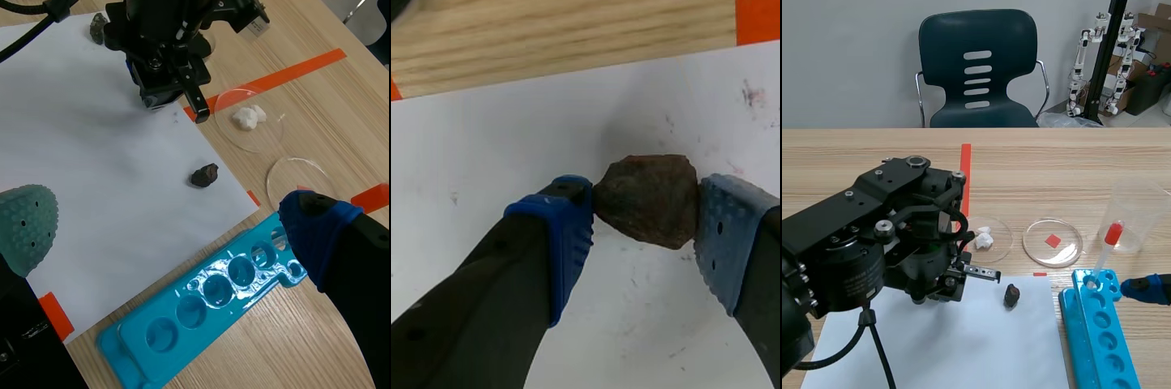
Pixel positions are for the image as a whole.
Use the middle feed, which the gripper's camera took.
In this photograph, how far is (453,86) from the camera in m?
0.115

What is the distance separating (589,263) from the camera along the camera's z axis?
0.137 m

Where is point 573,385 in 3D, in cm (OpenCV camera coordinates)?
(-0.4, 6.9, 16.6)

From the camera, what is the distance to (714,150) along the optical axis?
0.375ft

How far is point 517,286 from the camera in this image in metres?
0.098

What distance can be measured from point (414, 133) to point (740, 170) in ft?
0.277

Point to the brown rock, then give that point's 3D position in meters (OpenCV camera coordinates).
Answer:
[650,190], at (0.018, -0.001, 0.127)

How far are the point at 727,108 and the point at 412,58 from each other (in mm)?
76

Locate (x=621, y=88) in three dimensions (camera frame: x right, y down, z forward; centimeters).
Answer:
(0.9, -2.5, 10.9)

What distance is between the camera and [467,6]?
0.343 feet

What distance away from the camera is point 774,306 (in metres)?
0.102

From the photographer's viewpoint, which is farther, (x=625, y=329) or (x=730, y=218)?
(x=625, y=329)

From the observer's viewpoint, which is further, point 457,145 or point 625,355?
point 625,355

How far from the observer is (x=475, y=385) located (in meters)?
0.081

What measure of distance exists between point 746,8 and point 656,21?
0.75 inches

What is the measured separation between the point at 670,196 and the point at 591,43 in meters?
0.047

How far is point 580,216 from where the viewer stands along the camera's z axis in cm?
12.7
